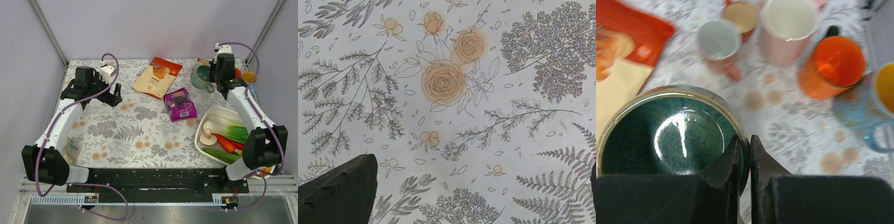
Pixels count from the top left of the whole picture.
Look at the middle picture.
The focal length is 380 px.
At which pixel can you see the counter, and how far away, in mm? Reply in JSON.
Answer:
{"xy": [465, 79], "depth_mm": 345}

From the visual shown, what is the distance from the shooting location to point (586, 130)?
1.109ft

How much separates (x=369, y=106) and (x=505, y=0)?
15.8cm

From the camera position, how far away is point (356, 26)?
0.352 metres

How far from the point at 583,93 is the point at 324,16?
0.811ft

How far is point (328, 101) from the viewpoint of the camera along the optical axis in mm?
350

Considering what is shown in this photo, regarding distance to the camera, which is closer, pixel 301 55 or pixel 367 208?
pixel 367 208

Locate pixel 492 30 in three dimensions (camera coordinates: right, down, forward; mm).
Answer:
(43, -75, 346)

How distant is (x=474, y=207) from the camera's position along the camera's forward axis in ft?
1.114

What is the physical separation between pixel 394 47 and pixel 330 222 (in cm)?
25.6

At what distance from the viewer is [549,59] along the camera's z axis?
0.342 m

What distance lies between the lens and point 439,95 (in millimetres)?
346

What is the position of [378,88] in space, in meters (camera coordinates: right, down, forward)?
(-0.060, -0.021, 0.348)

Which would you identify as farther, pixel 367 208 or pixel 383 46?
pixel 383 46

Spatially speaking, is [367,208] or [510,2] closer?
[367,208]

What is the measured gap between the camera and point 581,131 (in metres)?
0.338

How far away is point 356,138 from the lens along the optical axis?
0.347 m
